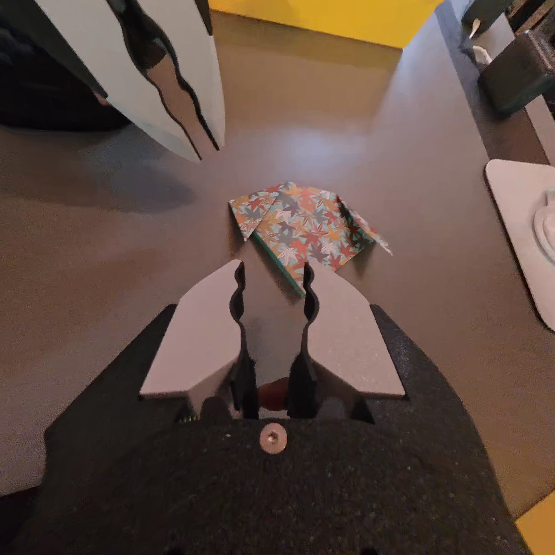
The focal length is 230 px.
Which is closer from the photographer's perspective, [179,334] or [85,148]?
[179,334]

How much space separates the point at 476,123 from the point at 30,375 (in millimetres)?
543

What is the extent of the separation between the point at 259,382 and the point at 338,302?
10.8cm

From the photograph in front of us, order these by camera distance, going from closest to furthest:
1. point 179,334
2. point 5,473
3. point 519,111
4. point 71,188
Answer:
point 179,334 < point 5,473 < point 71,188 < point 519,111

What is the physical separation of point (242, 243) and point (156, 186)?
3.23 inches

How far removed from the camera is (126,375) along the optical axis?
6.6 centimetres

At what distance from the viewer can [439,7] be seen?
383 millimetres

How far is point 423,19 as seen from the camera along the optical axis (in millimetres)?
292

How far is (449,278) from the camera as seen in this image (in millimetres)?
243

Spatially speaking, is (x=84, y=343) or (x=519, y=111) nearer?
(x=84, y=343)

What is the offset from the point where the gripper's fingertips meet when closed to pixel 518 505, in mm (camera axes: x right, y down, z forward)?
(205, 201, 52)

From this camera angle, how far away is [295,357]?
18.2cm

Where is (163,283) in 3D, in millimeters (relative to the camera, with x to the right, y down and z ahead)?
(-84, 4, 171)

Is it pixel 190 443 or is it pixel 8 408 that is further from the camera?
pixel 8 408

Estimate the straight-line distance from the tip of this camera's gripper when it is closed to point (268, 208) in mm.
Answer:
77

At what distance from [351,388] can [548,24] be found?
2847mm

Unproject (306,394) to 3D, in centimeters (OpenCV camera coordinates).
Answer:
(2.2, 8.8, 17.5)

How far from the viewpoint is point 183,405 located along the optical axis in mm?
61

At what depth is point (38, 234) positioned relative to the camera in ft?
0.519

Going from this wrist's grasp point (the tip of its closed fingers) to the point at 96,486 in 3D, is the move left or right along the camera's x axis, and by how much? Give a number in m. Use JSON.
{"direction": "left", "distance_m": 0.032}

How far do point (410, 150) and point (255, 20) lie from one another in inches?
9.13

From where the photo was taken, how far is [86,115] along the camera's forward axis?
0.176m

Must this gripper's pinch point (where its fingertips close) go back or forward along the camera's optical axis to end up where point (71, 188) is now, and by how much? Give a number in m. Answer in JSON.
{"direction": "forward", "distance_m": 0.026}

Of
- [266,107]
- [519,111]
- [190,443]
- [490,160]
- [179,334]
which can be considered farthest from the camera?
[519,111]

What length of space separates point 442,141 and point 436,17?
257 mm

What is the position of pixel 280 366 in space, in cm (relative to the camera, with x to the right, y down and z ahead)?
(0.3, 6.8, 17.8)

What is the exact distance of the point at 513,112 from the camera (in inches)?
13.81
